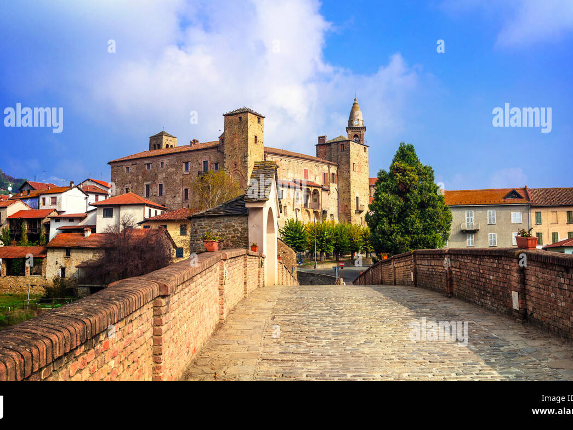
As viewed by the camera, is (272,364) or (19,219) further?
(19,219)

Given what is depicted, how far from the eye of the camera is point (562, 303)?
21.1 ft

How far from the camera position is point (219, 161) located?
66536 millimetres

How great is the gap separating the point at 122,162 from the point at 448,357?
3063 inches

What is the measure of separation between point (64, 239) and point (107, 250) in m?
7.85

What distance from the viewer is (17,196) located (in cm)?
7208

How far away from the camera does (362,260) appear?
199 feet

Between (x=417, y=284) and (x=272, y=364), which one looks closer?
(x=272, y=364)

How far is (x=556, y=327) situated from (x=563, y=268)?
994 mm

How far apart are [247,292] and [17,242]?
55937mm

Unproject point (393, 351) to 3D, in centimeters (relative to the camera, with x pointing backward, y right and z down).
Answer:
(-626, 152, 194)

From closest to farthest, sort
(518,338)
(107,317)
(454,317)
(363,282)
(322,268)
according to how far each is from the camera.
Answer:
(107,317) → (518,338) → (454,317) → (363,282) → (322,268)

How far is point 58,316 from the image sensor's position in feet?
8.37

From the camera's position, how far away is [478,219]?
50090 millimetres

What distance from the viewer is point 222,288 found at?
798cm

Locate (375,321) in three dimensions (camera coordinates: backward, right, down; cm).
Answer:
(-841, 170, 204)

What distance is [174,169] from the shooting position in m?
71.2

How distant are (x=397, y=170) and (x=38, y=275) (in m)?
38.0

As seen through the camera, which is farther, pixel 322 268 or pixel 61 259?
pixel 322 268

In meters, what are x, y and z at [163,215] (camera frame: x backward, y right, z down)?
(-52.12, -14.74, 0.02)

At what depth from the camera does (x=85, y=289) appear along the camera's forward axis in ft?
136

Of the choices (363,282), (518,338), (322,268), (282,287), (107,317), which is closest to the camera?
(107,317)

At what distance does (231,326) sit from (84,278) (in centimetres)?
3923
